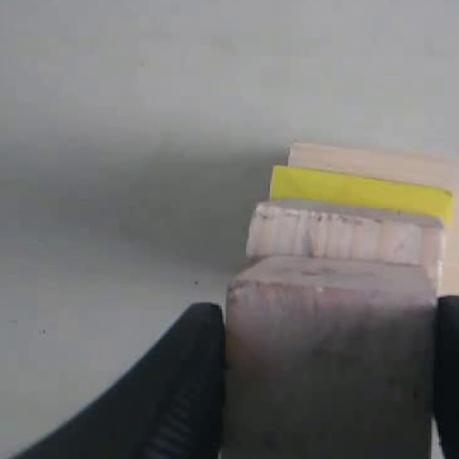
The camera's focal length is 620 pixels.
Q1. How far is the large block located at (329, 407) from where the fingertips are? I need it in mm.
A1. 14 mm

